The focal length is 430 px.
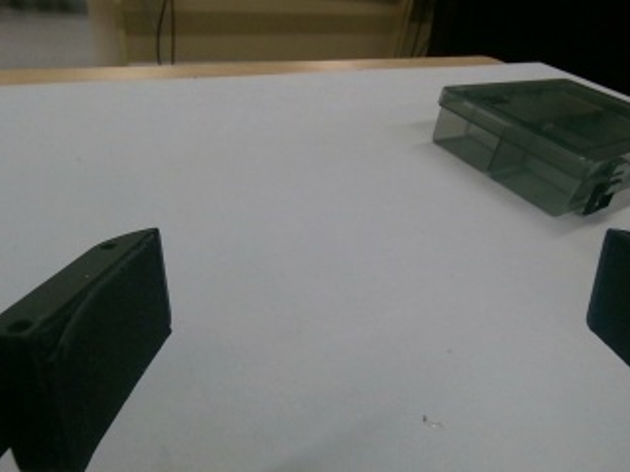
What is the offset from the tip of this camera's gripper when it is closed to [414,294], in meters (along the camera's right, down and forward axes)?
(0.035, 0.021, 0.098)

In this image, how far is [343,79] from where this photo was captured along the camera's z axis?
0.473m

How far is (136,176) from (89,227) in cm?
5.5

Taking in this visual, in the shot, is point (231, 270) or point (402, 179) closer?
point (231, 270)

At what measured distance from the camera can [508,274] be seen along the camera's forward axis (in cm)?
23.4

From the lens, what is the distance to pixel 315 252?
0.226 m

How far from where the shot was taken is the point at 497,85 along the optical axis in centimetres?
37.7

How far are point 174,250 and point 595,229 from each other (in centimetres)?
27.4

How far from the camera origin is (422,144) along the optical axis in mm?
362

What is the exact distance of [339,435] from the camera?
147 millimetres

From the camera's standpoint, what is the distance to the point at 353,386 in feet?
0.538

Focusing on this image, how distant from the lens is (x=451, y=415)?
0.521 feet

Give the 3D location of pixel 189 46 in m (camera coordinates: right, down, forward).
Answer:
(-0.439, -0.670, 1.519)

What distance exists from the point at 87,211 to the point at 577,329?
257 millimetres

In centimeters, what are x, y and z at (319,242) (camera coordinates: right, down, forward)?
(0.3, 0.4, 23.4)

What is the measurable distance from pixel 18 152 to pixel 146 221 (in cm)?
10.7

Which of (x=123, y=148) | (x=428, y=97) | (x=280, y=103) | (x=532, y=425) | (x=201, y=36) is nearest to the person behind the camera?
(x=532, y=425)

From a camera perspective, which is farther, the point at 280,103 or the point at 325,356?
the point at 280,103

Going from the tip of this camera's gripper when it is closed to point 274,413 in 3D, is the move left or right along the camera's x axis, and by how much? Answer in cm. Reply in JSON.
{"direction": "left", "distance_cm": 2.8}

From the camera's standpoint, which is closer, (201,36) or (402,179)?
(402,179)

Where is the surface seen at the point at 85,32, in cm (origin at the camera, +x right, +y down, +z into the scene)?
(-145.8, -129.9, 276.4)

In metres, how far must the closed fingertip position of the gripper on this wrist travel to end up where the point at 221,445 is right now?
0.080

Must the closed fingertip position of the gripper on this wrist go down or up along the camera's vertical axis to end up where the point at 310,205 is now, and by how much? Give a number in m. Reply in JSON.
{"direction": "up", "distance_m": 0.026}

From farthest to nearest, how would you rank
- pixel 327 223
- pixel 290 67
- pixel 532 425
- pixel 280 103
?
pixel 290 67
pixel 280 103
pixel 327 223
pixel 532 425

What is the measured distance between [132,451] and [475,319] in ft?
0.500

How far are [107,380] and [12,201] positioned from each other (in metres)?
0.202

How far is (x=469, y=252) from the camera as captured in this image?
0.804ft
